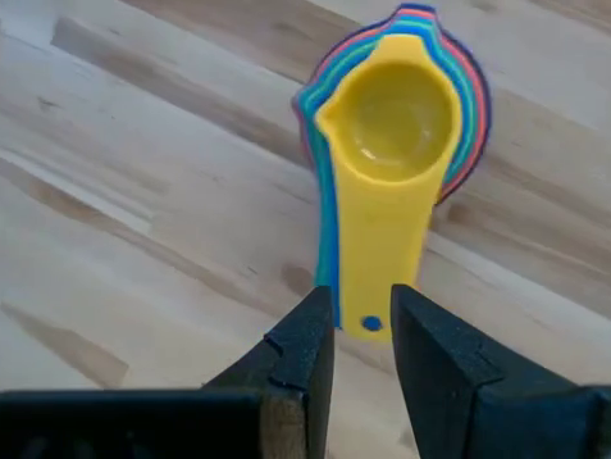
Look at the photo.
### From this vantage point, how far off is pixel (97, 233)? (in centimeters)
About 30 centimeters.

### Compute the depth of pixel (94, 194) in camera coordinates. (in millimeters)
Roughly 296 millimeters.

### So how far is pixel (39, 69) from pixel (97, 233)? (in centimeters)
Straight line: 12 centimeters.

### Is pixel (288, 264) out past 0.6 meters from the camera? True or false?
false

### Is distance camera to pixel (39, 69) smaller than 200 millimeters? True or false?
false

